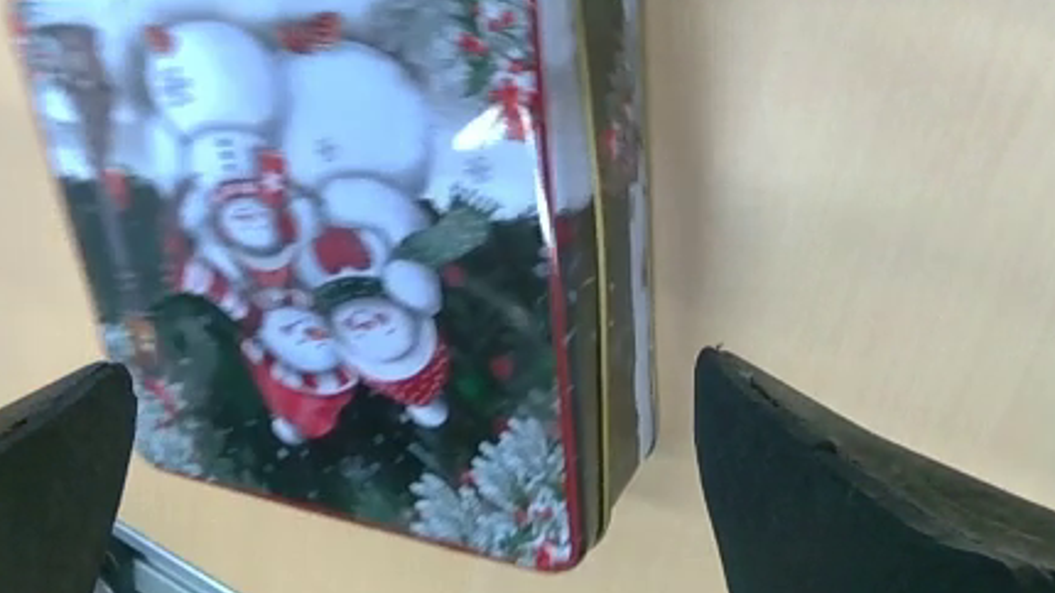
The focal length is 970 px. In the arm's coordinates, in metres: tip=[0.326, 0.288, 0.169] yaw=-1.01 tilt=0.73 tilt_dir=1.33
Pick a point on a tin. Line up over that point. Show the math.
Tin: at (349, 160)
Going straight down, the gripper lands at: (703, 157)
Error right in the picture ≈ -0.066 m
Error up in the picture ≈ 0.007 m
Picture right, in the arm's axes = (cos(yaw), sin(yaw)) = (cos(-1.01), sin(-1.01)) = (0.532, -0.847)
Picture up, in the arm's axes = (-sin(yaw), cos(yaw)) = (0.847, 0.532)
Move = error right × picture right + error up × picture up = -0.066 × (0.532, -0.847) + 0.007 × (0.847, 0.532) = (-0.029, 0.060) m
New position = tip + move = (0.326, 0.288) + (-0.029, 0.060) = (0.297, 0.348) m
Length of the move = √((-0.029)² + 0.060²) = 0.067 m
Lined up before the move (within 0.02 m)? 0.067 ≥ 0.02, so no
